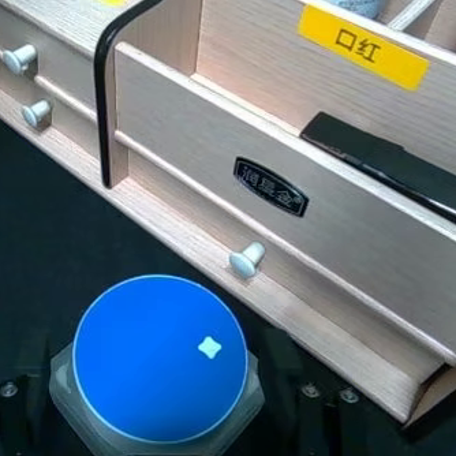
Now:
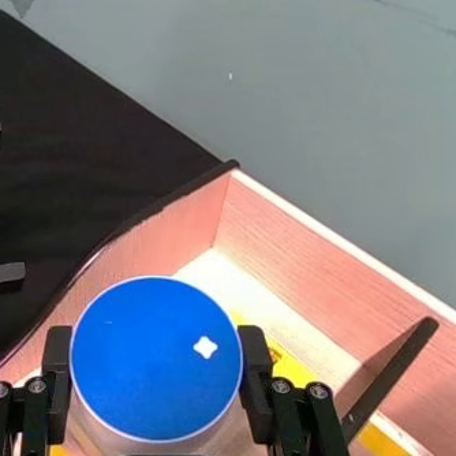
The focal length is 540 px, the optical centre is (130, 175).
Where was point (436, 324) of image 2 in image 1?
out of view
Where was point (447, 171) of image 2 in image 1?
out of view
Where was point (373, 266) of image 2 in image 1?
out of view
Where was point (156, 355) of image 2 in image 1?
moved
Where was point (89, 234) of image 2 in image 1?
out of view
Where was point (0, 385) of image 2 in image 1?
on the gripper
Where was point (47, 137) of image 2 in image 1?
out of view
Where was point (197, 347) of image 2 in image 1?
moved
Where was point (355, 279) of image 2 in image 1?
out of view
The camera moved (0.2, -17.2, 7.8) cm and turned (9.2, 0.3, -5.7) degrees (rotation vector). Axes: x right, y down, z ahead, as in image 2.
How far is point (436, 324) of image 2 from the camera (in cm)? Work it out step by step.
Match in image 1: out of view, so can't triangulate
Depth by eye ≈ 20.6 cm
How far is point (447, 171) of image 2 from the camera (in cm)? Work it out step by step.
Match in image 1: out of view, so can't triangulate
Depth by eye ≈ 34.7 cm
